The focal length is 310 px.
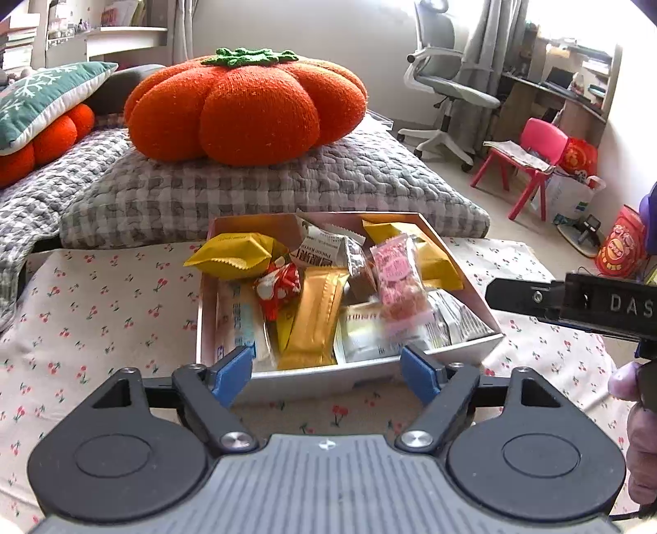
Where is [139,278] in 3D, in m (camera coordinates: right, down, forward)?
(-0.209, -0.001, 0.298)

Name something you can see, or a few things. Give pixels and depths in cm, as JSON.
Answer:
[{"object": "red sweet", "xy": [279, 288], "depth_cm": 24.9}, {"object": "shallow pink box", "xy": [472, 290], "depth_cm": 27.9}, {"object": "grey checked quilt", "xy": [267, 193], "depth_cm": 35.9}, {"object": "orange pumpkin cushion", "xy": [246, 111], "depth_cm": 28.7}, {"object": "cherry-print cloth", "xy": [103, 312], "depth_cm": 25.8}, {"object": "office chair", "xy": [444, 82], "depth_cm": 134.2}]

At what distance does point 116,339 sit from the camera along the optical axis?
0.787 feet

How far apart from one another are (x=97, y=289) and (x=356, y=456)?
1.144 feet

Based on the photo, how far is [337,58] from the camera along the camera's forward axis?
5.576ft

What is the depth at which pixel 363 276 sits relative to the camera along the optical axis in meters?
0.283

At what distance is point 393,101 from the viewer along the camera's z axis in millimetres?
1960

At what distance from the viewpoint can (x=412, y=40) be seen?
1.631 m

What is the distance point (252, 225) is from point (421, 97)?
7.339ft

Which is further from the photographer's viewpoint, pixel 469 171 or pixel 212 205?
pixel 469 171

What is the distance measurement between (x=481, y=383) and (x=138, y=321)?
0.958 feet

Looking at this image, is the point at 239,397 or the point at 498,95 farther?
the point at 498,95

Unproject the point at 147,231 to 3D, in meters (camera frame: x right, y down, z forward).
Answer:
(-0.220, -0.058, 0.329)

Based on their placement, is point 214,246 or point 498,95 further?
point 498,95

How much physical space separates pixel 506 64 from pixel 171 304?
2.529 m

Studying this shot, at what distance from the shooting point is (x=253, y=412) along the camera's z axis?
21.5cm

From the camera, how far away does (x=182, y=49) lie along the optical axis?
4.314 ft

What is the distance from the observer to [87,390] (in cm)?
19.6
